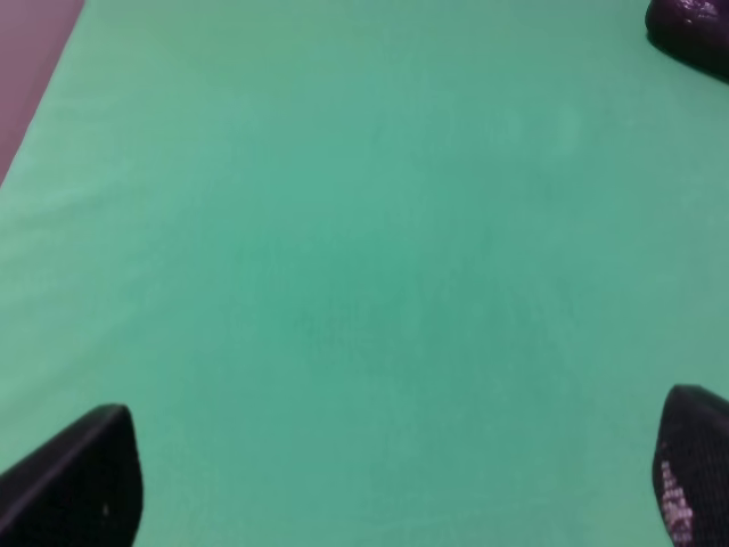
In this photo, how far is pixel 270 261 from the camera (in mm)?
396

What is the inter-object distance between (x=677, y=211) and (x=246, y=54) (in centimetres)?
30.2

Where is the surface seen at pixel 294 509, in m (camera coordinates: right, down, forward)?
(-0.032, 0.111, 0.322)

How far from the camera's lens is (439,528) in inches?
12.57

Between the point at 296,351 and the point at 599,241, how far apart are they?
0.189m

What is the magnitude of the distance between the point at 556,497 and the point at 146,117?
33.4 cm

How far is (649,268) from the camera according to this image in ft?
1.310

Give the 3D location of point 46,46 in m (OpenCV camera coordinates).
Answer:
(-0.220, -0.155, 0.484)

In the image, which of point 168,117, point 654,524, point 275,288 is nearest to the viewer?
point 654,524

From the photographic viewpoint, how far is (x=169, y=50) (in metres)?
0.486

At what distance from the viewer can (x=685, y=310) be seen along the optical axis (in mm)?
385

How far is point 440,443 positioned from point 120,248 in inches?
8.24

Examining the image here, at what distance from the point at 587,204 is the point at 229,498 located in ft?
0.870

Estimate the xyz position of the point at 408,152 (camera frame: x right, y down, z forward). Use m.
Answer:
(0.028, -0.076, 0.443)

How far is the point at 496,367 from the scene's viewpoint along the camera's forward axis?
364 mm

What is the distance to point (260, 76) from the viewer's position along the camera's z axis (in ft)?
1.562

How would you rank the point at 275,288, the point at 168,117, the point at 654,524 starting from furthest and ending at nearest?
the point at 168,117, the point at 275,288, the point at 654,524

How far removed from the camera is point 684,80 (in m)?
0.482

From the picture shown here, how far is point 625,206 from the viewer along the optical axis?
423 millimetres

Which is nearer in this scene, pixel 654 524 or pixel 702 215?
pixel 654 524

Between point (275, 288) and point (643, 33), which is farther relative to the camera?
point (643, 33)
